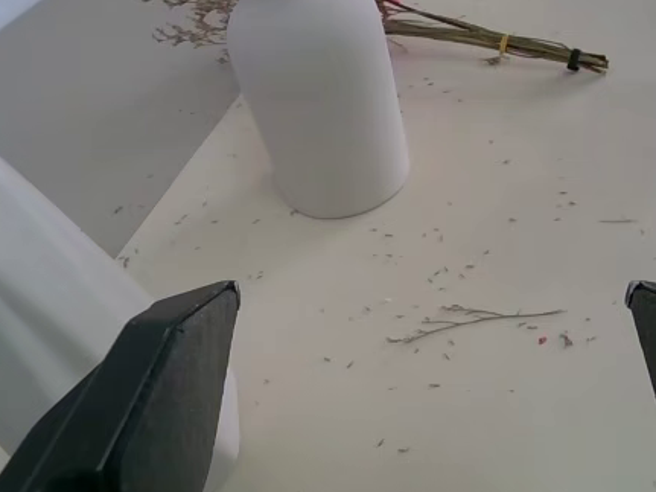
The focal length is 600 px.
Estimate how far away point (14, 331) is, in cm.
15.6
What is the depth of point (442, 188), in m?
0.33
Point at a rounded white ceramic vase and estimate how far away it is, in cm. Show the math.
Location: (306, 41)
Endpoints: (242, 92), (385, 44)
Size in the image = √((385 - 242)² + (92 - 44)²) = 151 px
Real size ≈ 7.1 cm
Depth = focal length × real size / size in the image = 600 × 7.1 / 151 = 28.2 cm
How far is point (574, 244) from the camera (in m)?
0.28
